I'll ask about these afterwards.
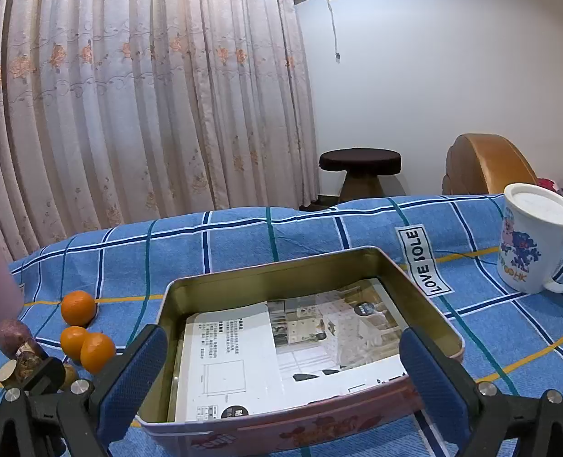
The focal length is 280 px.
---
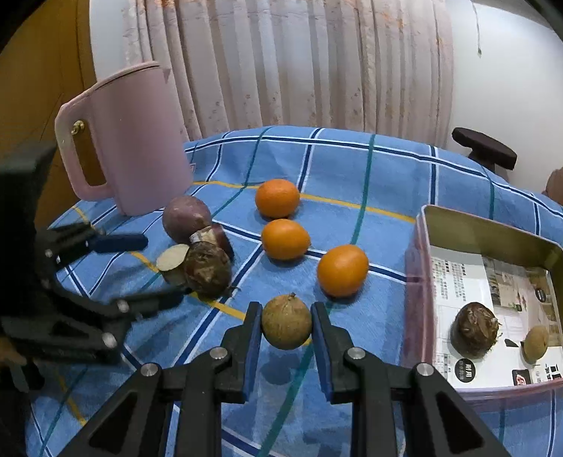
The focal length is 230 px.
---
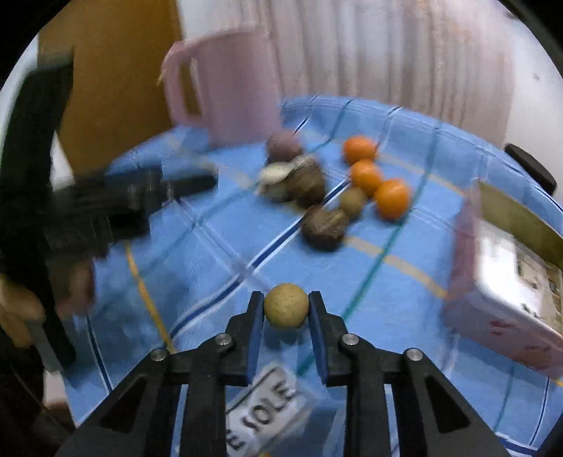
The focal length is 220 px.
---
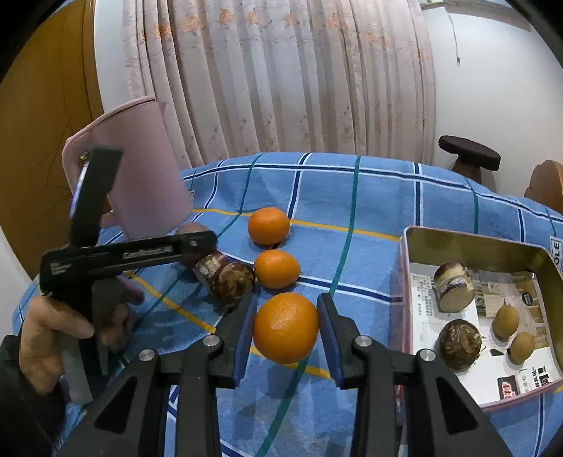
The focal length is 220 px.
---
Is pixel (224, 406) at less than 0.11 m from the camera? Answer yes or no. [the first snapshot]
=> no
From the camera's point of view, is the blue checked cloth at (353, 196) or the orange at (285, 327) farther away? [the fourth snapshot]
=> the blue checked cloth
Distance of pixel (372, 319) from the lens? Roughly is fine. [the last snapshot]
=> around 0.15 m
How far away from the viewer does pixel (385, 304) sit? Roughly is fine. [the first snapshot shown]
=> around 0.24 m
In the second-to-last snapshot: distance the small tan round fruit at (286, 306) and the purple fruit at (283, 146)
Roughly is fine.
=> around 0.18 m
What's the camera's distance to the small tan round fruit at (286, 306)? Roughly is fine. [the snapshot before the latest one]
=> around 0.11 m
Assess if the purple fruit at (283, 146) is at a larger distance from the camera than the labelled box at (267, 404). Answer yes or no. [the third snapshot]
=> yes
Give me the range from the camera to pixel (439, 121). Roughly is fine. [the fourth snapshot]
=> around 1.65 m
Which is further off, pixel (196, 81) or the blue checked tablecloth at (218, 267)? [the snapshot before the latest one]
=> pixel (196, 81)
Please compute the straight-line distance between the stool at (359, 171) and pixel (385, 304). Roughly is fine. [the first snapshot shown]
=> around 1.78 m
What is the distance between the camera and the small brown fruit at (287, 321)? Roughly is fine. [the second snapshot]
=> around 0.10 m
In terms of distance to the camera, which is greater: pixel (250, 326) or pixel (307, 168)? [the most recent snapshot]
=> pixel (307, 168)
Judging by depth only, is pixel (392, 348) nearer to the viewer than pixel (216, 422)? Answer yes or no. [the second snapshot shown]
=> no
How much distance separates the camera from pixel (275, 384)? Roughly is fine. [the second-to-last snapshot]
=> around 0.10 m
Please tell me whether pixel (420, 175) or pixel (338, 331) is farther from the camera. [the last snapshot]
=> pixel (420, 175)
